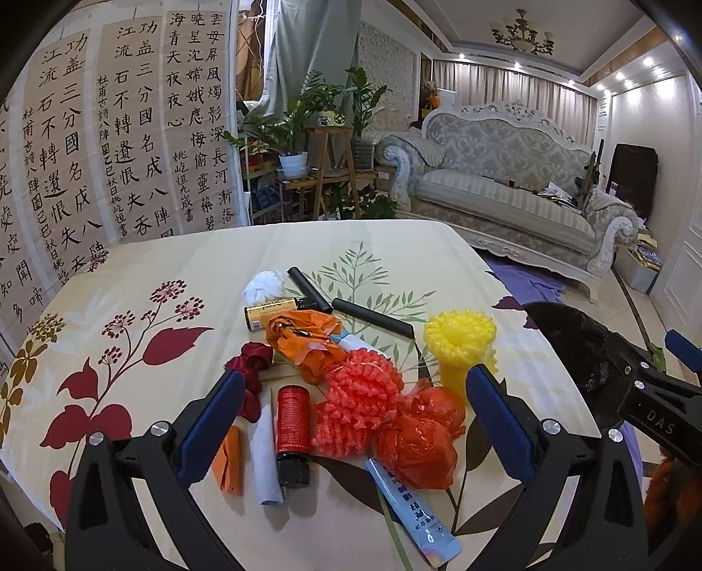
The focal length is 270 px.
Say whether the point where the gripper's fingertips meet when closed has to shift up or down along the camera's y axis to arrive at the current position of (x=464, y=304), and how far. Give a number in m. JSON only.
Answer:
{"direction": "up", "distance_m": 0.025}

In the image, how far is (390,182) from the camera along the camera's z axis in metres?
1.737

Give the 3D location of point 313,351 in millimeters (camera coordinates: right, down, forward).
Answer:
(-28, 38, 179)

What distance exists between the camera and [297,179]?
128.4 cm

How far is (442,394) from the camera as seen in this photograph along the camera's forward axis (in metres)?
0.163

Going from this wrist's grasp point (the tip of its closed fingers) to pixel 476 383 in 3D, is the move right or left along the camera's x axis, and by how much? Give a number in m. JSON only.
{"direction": "right", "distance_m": 0.051}

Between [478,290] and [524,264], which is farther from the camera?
[524,264]

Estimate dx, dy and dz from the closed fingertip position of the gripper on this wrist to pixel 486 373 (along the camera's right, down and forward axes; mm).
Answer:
(55, -3, -32)

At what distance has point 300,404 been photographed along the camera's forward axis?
17.0cm

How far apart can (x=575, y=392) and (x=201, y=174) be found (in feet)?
4.127

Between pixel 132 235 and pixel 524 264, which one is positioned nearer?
pixel 132 235

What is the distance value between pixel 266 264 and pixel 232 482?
281mm

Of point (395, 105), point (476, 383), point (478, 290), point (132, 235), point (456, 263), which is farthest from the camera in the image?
point (395, 105)

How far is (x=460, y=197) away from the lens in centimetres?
150.3

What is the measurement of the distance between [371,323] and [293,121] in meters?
1.308

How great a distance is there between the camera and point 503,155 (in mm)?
1696

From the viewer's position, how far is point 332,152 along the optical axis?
1.444 meters

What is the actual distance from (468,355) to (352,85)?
1499 millimetres

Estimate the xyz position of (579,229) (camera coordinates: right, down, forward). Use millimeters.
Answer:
(1351, -394, 1157)

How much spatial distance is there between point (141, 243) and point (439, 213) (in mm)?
1651

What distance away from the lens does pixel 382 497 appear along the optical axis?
13.4 centimetres

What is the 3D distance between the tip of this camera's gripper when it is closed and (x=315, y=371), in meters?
0.068

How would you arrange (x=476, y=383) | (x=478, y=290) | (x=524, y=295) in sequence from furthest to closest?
(x=524, y=295) → (x=478, y=290) → (x=476, y=383)

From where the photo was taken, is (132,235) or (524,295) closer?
(132,235)

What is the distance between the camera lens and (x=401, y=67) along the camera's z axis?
3138mm

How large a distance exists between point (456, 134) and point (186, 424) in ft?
7.941

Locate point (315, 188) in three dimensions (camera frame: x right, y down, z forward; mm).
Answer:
(-229, -620, 1464)
